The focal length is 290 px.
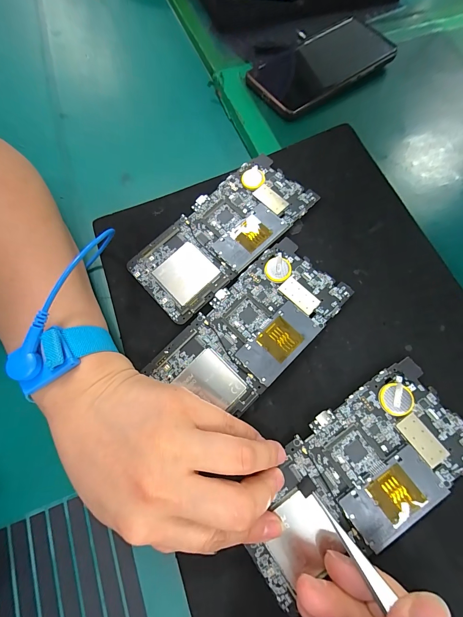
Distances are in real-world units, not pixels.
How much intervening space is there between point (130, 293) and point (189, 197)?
0.10 metres

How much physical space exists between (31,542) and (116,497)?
0.10 m

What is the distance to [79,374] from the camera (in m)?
0.17

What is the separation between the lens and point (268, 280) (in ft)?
0.73

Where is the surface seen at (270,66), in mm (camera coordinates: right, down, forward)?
(41, -259, 307)

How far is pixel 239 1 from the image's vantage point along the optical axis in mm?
329

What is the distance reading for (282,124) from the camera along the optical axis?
0.29m

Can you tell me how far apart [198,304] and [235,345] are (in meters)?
0.04

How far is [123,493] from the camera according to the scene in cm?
13.8

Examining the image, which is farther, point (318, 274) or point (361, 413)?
point (318, 274)

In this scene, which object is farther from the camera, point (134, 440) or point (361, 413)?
point (361, 413)

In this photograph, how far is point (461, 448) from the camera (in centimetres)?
17.6

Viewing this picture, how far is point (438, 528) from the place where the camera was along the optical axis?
0.17 m

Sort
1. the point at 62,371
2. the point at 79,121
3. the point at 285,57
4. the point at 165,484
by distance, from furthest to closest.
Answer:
the point at 79,121
the point at 285,57
the point at 62,371
the point at 165,484

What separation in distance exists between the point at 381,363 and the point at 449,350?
0.146ft

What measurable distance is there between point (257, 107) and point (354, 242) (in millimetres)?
184

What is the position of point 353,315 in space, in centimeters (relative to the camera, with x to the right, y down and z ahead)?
(9.0, 0.5, 21.2)

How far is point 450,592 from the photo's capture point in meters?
0.16

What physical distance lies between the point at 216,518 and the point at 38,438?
146 millimetres

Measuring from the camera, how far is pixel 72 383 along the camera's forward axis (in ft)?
0.54

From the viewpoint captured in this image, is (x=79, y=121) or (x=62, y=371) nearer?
(x=62, y=371)

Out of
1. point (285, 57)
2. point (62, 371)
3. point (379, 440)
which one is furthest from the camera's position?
point (285, 57)

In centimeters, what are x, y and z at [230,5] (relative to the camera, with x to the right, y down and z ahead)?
(-0.1, -35.2, 33.2)
